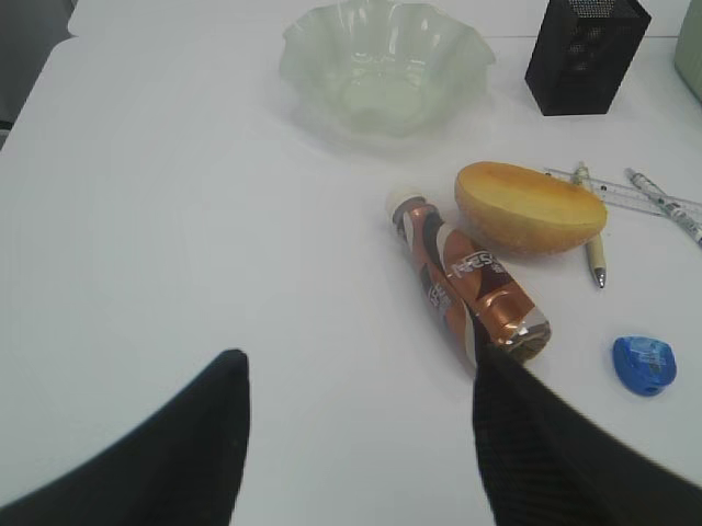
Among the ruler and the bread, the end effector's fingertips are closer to the bread.
